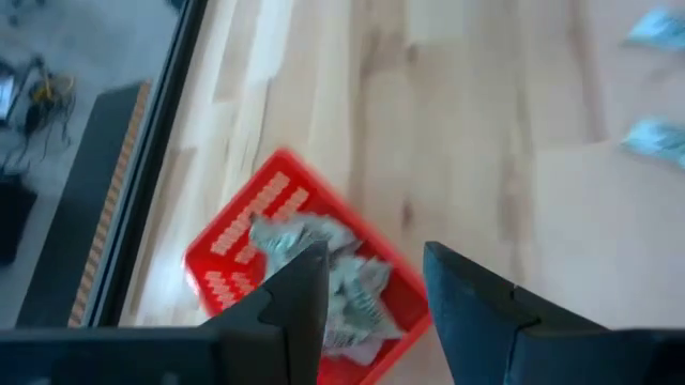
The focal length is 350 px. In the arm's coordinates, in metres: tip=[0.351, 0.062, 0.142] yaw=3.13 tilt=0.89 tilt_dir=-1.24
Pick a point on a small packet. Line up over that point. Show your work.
Small packet: at (655, 139)
Going straight down, the gripper lands at: (442, 313)
Gap right in the picture ≈ 0.135 m
Gap up in the picture ≈ 0.087 m
Picture right, in the arm's axes = (cos(yaw), sin(yaw)) = (cos(3.13), sin(3.13)) = (-1.000, 0.012)
Picture up, in the arm's axes = (-sin(yaw), cos(yaw)) = (-0.012, -1.000)
Move = gap right * picture right + gap up * picture up = 0.135 * (-1.000, 0.012) + 0.087 * (-0.012, -1.000) = (-0.136, -0.085) m
Target = tip + move = (0.351, 0.062) + (-0.136, -0.085) = (0.215, -0.023) m
Length of the move = sqrt((-0.136)^2 + (-0.085)^2) = 0.160 m
Already lined up (within 0.02 m)? 0.160 >= 0.02, so no
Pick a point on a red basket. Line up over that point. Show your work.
Red basket: at (284, 190)
Going straight down, the gripper lands at: (442, 313)
Gap right in the picture ≈ -0.101 m
Gap up in the picture ≈ 0.090 m
Picture right, in the arm's axes = (cos(yaw), sin(yaw)) = (cos(3.13), sin(3.13)) = (-1.000, 0.012)
Picture up, in the arm's axes = (-sin(yaw), cos(yaw)) = (-0.012, -1.000)
Move = gap right * picture right + gap up * picture up = -0.101 * (-1.000, 0.012) + 0.090 * (-0.012, -1.000) = (0.100, -0.091) m
Target = tip + move = (0.351, 0.062) + (0.100, -0.091) = (0.451, -0.029) m
Length of the move = sqrt(0.100^2 + (-0.091)^2) = 0.135 m
Already lined up (within 0.02 m)? 0.135 >= 0.02, so no
